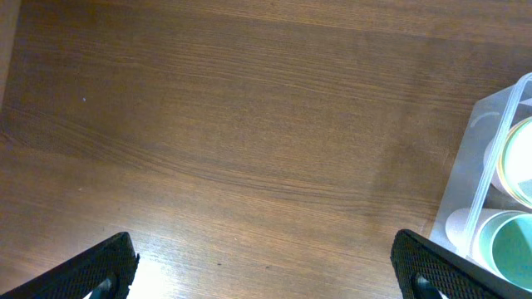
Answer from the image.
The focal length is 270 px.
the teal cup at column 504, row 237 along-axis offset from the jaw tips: 6 inches
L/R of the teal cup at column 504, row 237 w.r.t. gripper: right
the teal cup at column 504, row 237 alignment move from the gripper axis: right: 10 inches; down: 6 inches
